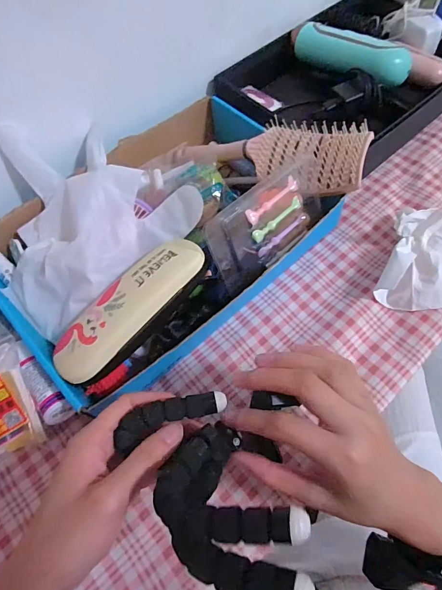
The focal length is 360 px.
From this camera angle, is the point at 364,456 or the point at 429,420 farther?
the point at 429,420

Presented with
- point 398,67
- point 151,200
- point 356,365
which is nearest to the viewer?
point 356,365

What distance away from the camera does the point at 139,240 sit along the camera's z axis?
1.180 ft

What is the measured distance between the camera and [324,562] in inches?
16.25

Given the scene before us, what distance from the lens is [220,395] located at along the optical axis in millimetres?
248

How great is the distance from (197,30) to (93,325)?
35.3 cm

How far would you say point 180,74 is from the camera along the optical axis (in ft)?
1.43

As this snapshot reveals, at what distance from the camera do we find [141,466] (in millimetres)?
216

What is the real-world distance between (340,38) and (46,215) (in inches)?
16.75

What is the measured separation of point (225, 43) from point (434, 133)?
11.56 inches

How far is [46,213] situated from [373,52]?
1.437 feet

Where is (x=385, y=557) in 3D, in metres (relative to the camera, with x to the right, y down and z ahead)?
(0.127, 0.204, 0.256)

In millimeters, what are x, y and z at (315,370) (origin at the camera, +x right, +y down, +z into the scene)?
(60, 49, 220)

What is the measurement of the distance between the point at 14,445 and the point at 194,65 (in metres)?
0.45

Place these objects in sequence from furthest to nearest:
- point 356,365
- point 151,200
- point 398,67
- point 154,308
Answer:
point 398,67, point 151,200, point 356,365, point 154,308

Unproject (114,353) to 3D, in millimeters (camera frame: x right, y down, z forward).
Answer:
(-84, 48, 290)

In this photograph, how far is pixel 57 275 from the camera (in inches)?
13.42

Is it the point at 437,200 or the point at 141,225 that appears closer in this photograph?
the point at 141,225

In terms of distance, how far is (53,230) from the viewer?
0.37 metres

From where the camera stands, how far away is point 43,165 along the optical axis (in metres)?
0.38

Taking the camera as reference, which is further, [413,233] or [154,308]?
[413,233]

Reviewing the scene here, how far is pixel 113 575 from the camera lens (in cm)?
27.2

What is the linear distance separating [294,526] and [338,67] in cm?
52.8
